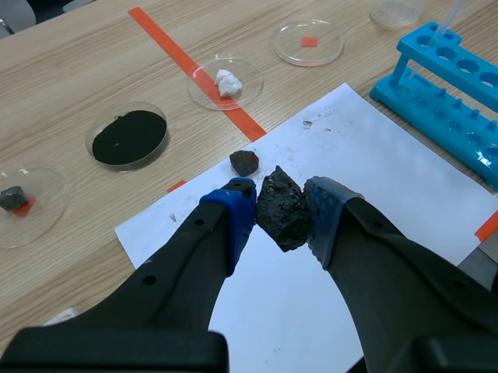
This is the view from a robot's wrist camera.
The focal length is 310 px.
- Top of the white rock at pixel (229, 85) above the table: 1.5 cm
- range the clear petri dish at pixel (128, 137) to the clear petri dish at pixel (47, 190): 9.8 cm
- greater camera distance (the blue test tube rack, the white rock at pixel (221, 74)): the white rock
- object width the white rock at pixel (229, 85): 2.8 cm
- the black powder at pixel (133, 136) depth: 33.5 cm
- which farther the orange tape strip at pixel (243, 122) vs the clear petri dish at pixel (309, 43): the clear petri dish
